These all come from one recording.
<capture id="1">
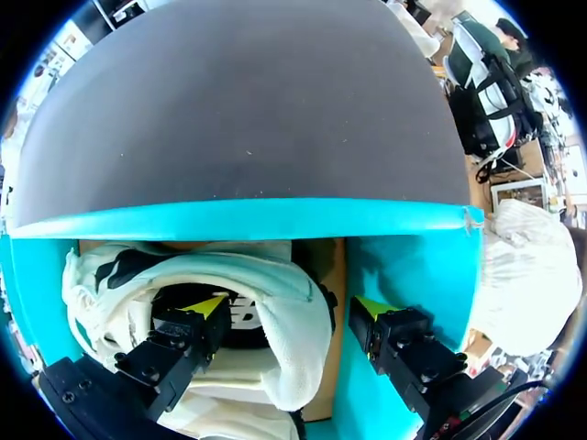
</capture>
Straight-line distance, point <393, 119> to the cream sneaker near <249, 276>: 24 centimeters.
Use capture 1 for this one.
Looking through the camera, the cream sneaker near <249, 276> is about 8 centimeters away.
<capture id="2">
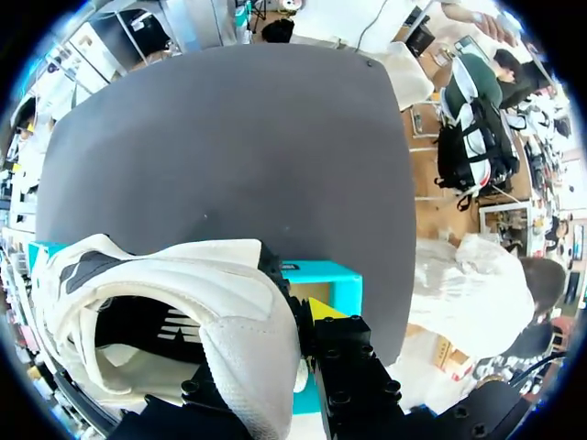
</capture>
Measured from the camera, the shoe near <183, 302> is 6 centimeters away.
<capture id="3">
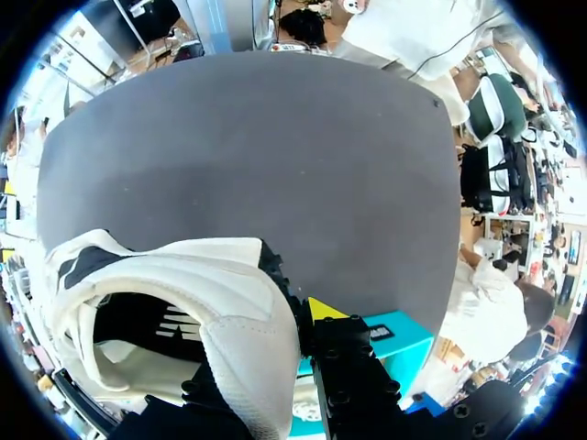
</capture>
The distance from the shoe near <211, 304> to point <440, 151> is 60 centimeters.
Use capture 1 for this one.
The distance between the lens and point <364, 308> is 9 centimeters.
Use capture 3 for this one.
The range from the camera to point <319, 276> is 37 centimeters.
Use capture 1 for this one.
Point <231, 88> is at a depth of 17 centimeters.
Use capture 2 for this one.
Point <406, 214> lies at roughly 42 centimeters from the camera.
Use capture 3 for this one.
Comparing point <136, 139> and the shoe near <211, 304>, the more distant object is point <136, 139>.
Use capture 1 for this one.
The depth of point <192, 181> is 17 centimeters.
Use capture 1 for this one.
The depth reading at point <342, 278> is 18 centimeters.
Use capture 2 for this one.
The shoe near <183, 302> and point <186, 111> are 50 centimeters apart.
